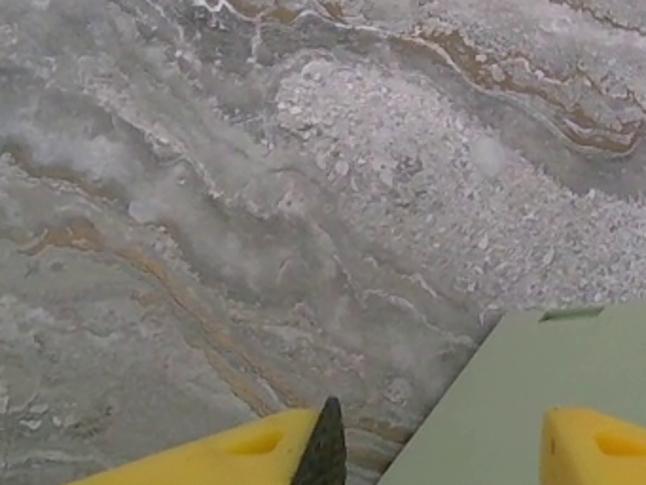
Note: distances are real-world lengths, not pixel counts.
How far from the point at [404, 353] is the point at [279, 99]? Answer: 72 millimetres
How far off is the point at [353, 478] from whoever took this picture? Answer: 177 millimetres
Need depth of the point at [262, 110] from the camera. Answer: 189 millimetres
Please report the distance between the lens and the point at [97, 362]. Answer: 162 millimetres
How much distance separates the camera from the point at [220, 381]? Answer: 171 millimetres
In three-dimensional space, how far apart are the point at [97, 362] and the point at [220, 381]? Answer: 26 millimetres
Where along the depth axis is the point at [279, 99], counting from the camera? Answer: 192 millimetres
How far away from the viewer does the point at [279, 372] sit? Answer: 176 millimetres
